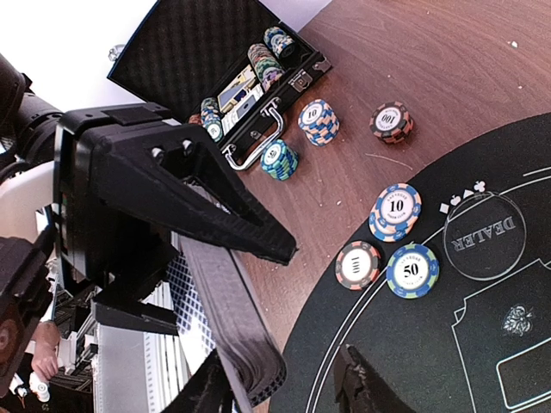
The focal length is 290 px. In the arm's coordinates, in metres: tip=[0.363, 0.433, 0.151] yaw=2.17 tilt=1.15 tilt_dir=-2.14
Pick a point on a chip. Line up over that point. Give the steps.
Chip: pixel (414, 267)
Where the gripper would land: (407, 357)
Error right in the picture ≈ 0.019 m
Error up in the picture ≈ 0.062 m
Picture right, in the arm's axes = (cos(yaw), sin(yaw)) = (cos(2.17), sin(2.17)) = (-0.564, 0.826)
Picture up, in the arm's axes = (-sin(yaw), cos(yaw)) = (-0.826, -0.564)
Move = error right × picture right + error up × picture up = 0.019 × (-0.564, 0.826) + 0.062 × (-0.826, -0.564) = (-0.062, -0.019) m
New position = tip + move = (0.363, 0.433) + (-0.062, -0.019) = (0.301, 0.414) m
Length of the move = √((-0.062)² + (-0.019)²) = 0.065 m
Already lined up (within 0.02 m)? 0.065 ≥ 0.02, so no
